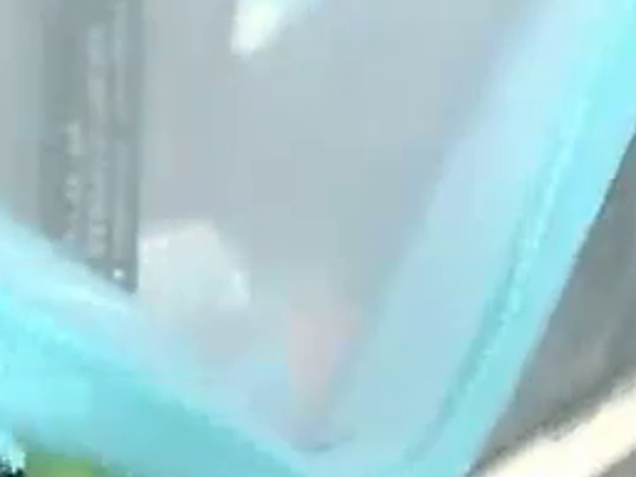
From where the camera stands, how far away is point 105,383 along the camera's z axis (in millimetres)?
127

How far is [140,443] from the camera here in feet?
0.423

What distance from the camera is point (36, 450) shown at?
0.415 ft

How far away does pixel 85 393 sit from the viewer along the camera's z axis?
12.6 centimetres
